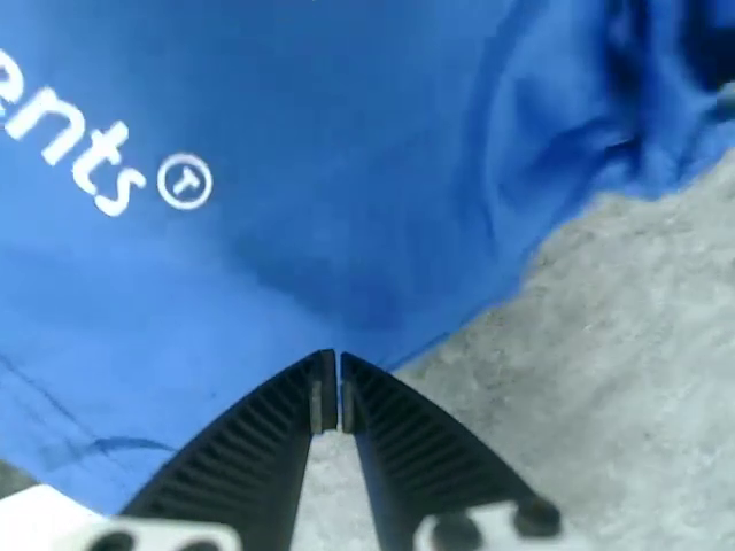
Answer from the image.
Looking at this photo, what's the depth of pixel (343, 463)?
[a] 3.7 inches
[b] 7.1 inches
b
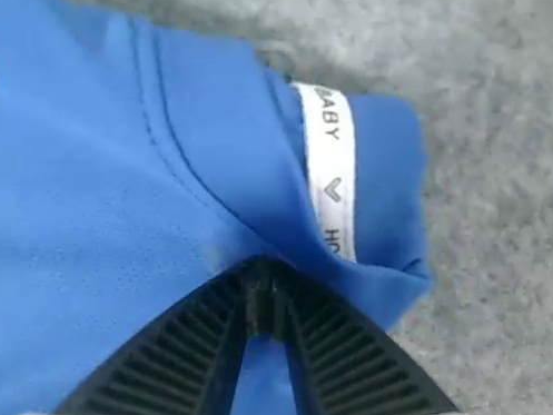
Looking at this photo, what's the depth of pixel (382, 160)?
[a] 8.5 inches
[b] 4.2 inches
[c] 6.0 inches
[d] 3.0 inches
b
